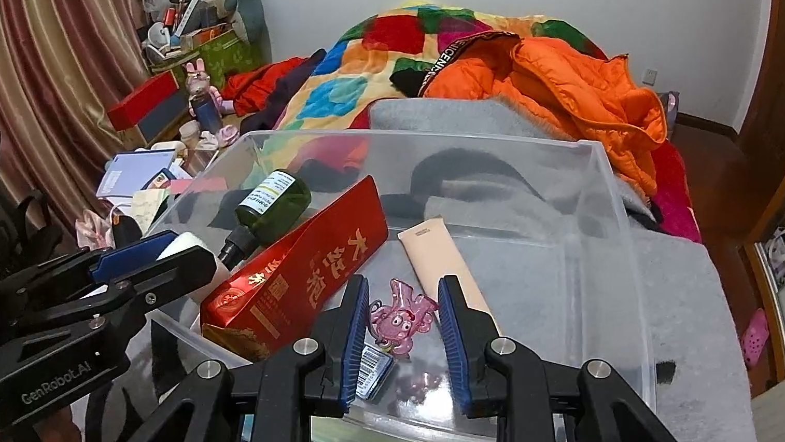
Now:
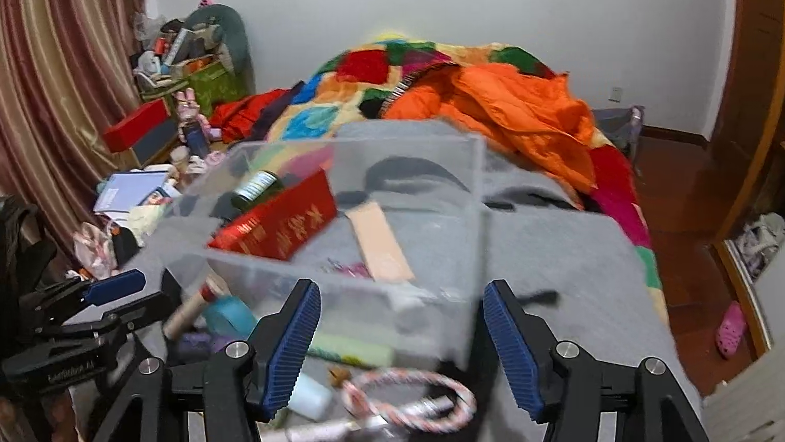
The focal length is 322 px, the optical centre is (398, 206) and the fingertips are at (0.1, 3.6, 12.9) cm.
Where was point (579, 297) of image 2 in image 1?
[691, 366]
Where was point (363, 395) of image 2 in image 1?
out of view
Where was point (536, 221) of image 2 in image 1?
[641, 255]
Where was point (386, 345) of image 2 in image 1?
out of view
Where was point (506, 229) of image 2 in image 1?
[612, 268]
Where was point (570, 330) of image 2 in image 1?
[681, 407]
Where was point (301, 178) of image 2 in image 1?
[339, 189]
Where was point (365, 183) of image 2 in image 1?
[413, 183]
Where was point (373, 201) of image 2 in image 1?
[434, 216]
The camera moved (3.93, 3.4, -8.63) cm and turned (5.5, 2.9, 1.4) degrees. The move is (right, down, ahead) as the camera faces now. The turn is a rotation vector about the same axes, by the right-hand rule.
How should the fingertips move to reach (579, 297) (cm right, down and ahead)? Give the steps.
In image 1: (691, 366)
Lens distortion: too large to triangulate
Depth by eye ~ 19.5 cm
Right of the camera ~ 12.8 cm
Down from the camera ~ 6.4 cm
From the fingertips = (right, down, depth) - fingertips = (12.8, 6.4, 19.5) - (0.1, 3.6, 12.9) = (12.7, 2.8, 6.6) cm
Would closing now pinch that exact spot? no
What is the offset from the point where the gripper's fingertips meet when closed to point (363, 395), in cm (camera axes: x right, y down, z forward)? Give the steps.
In image 1: out of view, so can't triangulate
Depth by eye ~ 15.2 cm
Right of the camera ~ -1.9 cm
Down from the camera ~ 10.2 cm
From the fingertips = (right, down, depth) - fingertips = (-1.9, 10.2, 15.2) - (0.1, 3.6, 12.9) = (-2.0, 6.6, 2.3) cm
Would closing now pinch that exact spot? no
